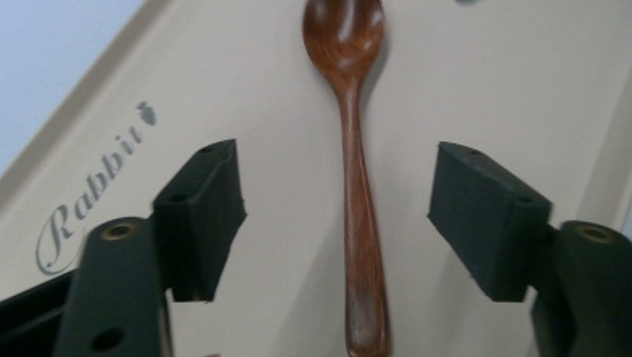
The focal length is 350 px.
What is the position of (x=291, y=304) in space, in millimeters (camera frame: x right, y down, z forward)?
(-10, 51, 141)

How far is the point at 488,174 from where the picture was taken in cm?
8.4

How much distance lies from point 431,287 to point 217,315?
87 mm

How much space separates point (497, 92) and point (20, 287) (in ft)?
0.82

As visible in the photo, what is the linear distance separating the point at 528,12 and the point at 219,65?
163 mm

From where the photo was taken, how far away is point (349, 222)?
0.476ft

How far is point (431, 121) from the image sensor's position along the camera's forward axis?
0.16 m

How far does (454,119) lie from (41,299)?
0.15m

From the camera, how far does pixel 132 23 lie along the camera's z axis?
0.715 feet

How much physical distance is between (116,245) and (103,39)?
0.745 feet

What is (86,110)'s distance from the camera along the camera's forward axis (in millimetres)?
207

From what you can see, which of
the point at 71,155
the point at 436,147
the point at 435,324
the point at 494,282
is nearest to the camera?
the point at 494,282

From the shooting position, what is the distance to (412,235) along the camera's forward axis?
0.464ft

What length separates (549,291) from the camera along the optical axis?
7.2cm

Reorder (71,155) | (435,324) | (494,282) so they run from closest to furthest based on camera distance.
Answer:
(494,282), (435,324), (71,155)

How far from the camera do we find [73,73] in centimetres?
23.1

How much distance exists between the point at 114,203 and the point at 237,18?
128 millimetres

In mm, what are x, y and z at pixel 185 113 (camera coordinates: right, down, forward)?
(-72, -36, 191)

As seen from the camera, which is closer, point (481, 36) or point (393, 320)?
point (393, 320)

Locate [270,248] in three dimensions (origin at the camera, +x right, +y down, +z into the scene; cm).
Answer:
(-2.0, 3.0, 15.2)

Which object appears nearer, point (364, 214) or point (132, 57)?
point (364, 214)

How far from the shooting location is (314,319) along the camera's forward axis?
0.14 meters

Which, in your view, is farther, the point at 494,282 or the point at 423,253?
the point at 423,253
